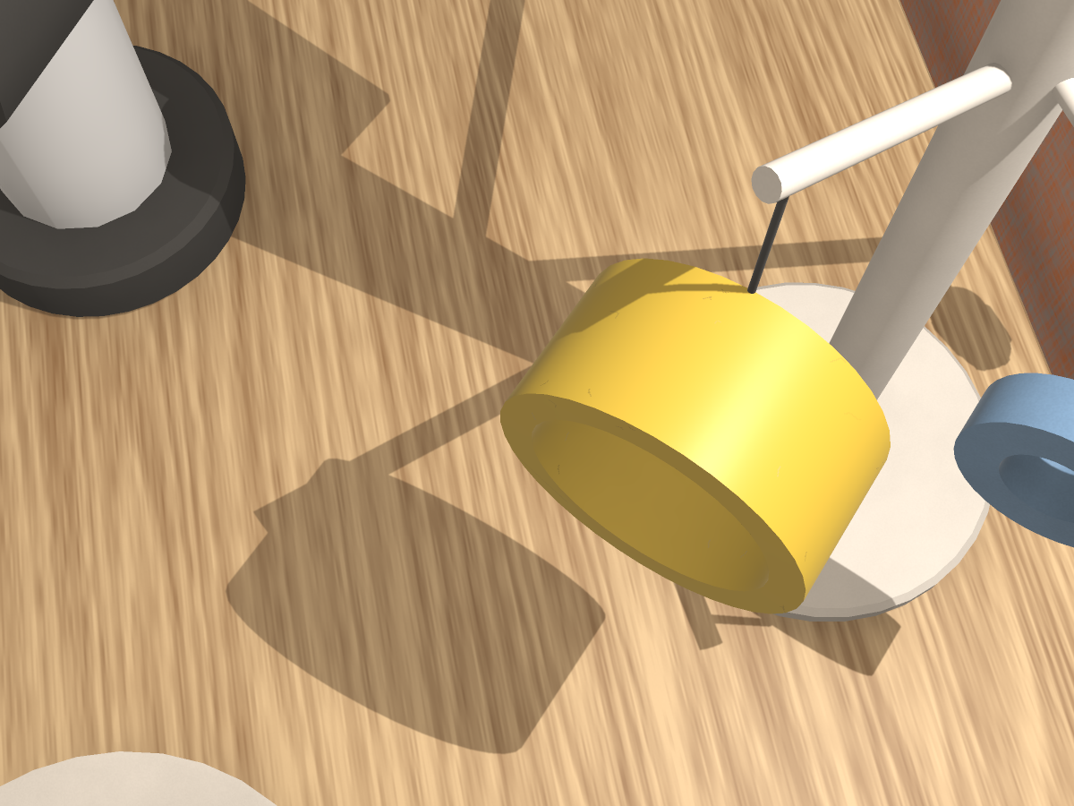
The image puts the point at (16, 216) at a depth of 573 mm.
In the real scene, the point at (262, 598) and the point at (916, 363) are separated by 307 mm, point to point.
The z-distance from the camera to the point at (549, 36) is 660 mm.
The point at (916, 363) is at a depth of 571 mm.
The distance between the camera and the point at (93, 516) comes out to 553 mm.
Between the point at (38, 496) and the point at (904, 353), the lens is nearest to the point at (904, 353).
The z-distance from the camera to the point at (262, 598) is 539 mm.
